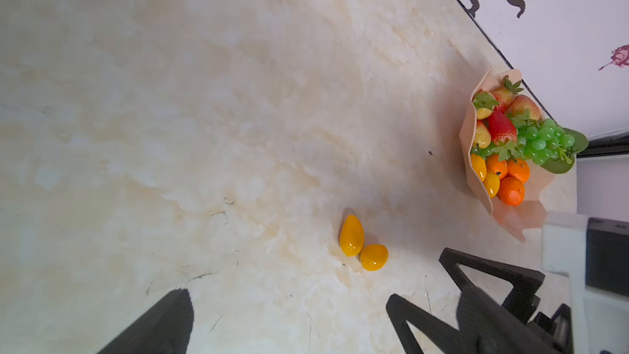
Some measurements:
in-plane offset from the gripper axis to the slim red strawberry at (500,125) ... 26.9cm to the right, 7.8cm down
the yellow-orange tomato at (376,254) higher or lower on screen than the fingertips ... higher
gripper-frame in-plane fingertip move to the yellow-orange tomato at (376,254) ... 6.0cm to the right, 14.9cm down
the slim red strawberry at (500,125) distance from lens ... 42.5cm
